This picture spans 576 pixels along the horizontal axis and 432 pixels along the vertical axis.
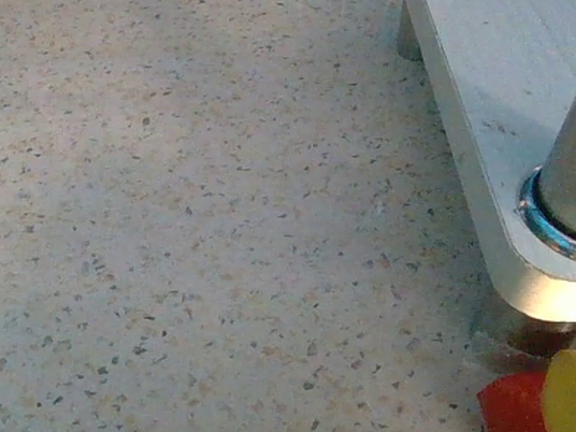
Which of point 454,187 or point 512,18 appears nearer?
point 512,18

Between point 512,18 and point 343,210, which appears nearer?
point 512,18

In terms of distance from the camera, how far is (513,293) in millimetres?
133

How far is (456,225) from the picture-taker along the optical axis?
0.693 ft

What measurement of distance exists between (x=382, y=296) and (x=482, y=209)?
58mm

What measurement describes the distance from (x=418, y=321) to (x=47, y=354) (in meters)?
0.117

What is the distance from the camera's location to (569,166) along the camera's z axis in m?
0.121

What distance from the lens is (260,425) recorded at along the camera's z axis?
0.541ft

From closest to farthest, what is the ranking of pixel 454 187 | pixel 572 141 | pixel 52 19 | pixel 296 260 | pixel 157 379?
pixel 572 141
pixel 157 379
pixel 296 260
pixel 454 187
pixel 52 19

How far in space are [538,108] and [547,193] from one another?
1.51 inches

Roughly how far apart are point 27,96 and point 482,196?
8.45 inches

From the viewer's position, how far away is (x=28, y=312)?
187 mm

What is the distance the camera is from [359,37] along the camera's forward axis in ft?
0.949

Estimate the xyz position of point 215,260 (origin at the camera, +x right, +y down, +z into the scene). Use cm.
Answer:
(-2.6, 1.5, 20.1)

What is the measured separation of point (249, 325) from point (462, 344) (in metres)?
0.066

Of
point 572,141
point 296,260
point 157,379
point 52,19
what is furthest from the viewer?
point 52,19

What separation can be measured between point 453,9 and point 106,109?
154 millimetres

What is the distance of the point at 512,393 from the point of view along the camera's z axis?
148 millimetres

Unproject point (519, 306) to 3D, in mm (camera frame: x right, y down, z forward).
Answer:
(52, 20, 134)

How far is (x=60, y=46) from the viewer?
11.32 inches

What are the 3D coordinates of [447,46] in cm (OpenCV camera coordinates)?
(4.9, -5.2, 17.6)

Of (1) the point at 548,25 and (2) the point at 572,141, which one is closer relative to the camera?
(2) the point at 572,141

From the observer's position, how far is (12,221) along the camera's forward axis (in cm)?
21.2
